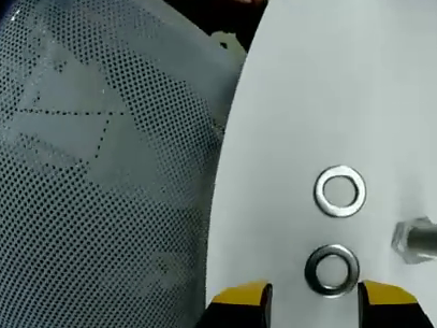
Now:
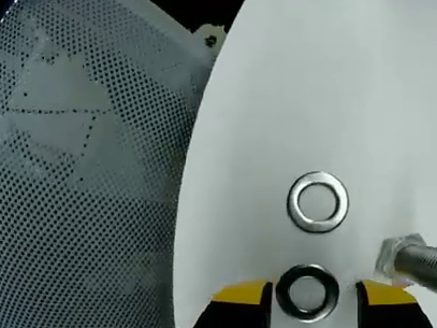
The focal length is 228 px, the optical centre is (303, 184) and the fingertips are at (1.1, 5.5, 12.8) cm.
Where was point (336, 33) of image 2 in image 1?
[349, 43]
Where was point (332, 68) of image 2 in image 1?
[346, 75]
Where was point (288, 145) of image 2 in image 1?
[312, 143]
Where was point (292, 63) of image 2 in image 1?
[312, 71]
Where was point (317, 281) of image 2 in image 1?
[341, 260]
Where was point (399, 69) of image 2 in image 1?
[406, 74]
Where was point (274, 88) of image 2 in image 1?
[297, 94]
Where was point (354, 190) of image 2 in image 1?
[371, 181]
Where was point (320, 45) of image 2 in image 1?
[335, 54]
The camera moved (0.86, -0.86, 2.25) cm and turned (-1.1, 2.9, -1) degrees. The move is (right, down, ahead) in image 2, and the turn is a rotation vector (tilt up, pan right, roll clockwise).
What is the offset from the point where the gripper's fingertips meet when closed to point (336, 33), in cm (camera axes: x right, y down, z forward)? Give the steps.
Match in image 1: (349, 43)
Lens distortion: too large to triangulate
Depth: about 16.5 cm
Right of the camera: about 2.8 cm
Down from the camera: about -13.0 cm
Offset = (right, down, depth) - fingertips = (2.8, -13.0, 16.5) - (1.1, 5.5, 12.8) = (1.7, -18.5, 3.7) cm
Between the fingers? no
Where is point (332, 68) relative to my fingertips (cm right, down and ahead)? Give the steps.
Match in image 1: (346, 75)
Lens distortion: too large to triangulate
Depth: about 15.6 cm
Right of the camera: about 2.1 cm
Down from the camera: about -8.8 cm
Offset = (right, down, depth) - fingertips = (2.1, -8.8, 15.6) - (1.1, 5.5, 12.8) = (1.0, -14.3, 2.8) cm
Between the fingers? no
